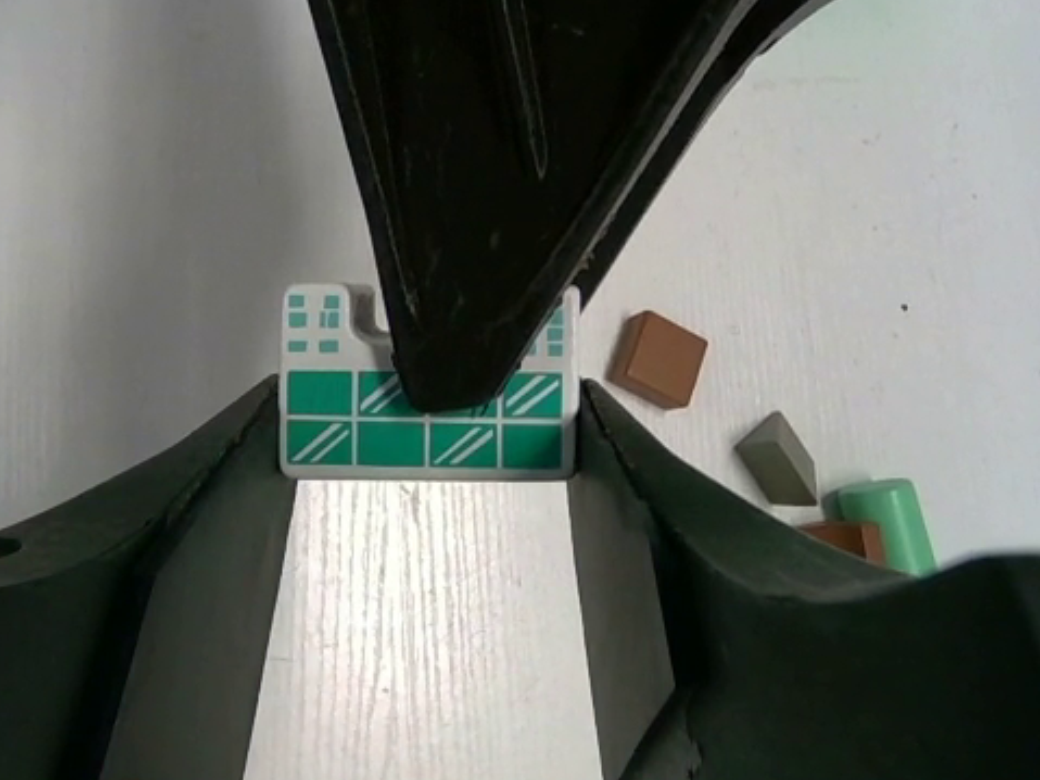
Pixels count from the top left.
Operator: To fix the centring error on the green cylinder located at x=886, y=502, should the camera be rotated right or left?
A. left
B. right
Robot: B
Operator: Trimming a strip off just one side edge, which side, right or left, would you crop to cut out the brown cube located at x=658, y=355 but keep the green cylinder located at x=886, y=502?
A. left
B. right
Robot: A
